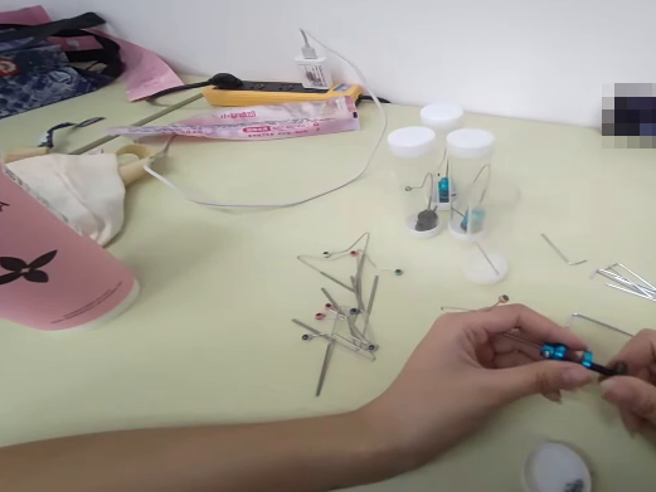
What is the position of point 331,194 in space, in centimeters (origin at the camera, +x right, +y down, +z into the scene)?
(0.4, -7.0, 42.5)

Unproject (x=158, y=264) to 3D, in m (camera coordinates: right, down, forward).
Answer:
(-0.131, 0.014, 0.405)

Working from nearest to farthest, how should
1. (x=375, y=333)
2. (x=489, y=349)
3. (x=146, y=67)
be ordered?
(x=489, y=349)
(x=375, y=333)
(x=146, y=67)

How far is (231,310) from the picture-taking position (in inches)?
13.75

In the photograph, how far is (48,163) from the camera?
18.16 inches

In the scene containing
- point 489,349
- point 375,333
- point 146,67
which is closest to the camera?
point 489,349

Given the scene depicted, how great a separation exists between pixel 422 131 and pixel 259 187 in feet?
0.78

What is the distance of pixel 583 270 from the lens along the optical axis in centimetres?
29.3

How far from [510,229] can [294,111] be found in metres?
0.34

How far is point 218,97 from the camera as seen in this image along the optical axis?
592 mm

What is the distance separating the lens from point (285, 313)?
0.34 m

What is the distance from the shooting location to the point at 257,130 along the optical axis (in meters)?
0.52

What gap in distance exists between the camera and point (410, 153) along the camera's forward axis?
0.26 meters

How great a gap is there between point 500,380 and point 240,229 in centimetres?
28.8

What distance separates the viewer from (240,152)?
0.52 metres

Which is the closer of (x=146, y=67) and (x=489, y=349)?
(x=489, y=349)

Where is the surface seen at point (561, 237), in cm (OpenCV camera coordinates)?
(20.3, -0.5, 31.9)

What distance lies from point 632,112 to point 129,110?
27.37 inches

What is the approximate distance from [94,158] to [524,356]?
46.8cm

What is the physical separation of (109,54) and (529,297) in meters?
0.84

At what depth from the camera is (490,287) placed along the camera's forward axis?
307 millimetres
